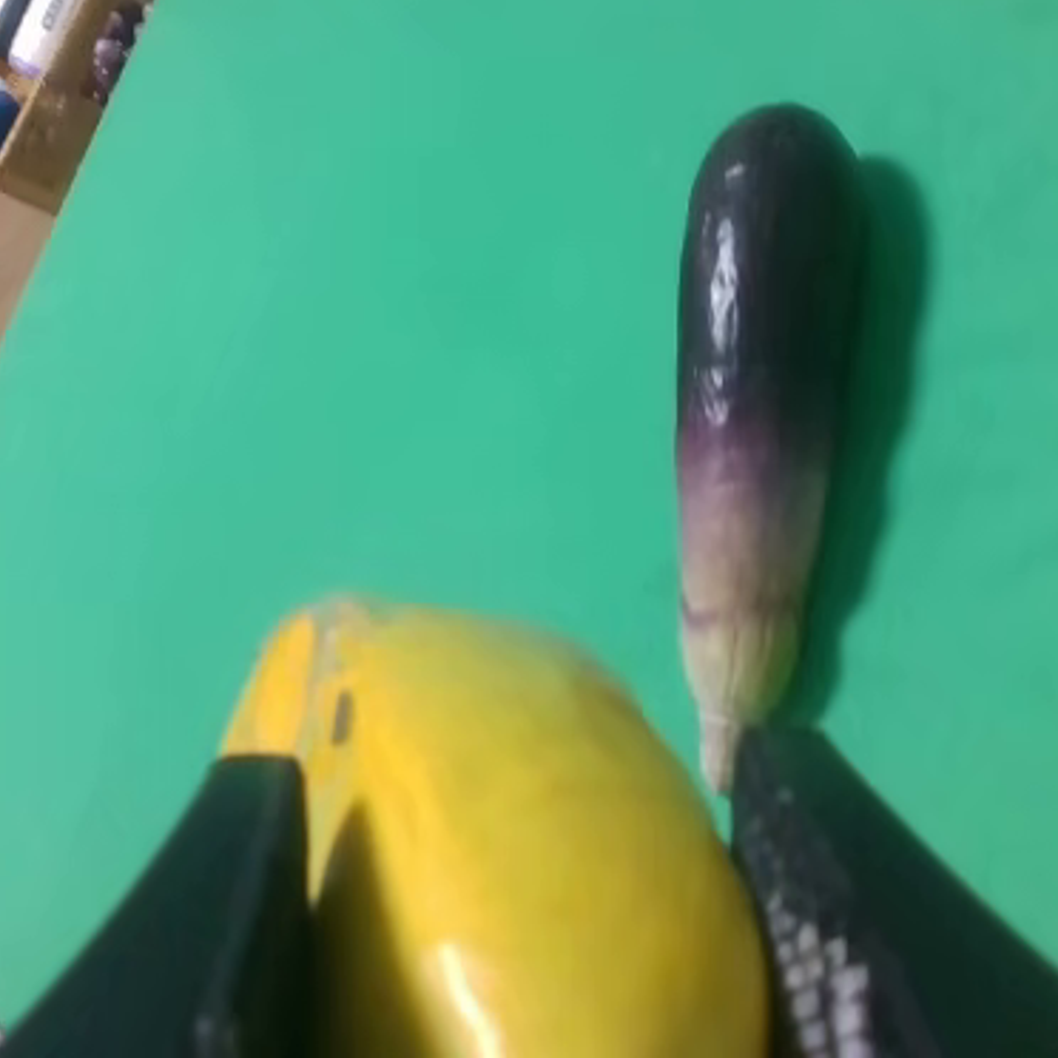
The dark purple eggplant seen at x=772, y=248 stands 1.6 inches high.
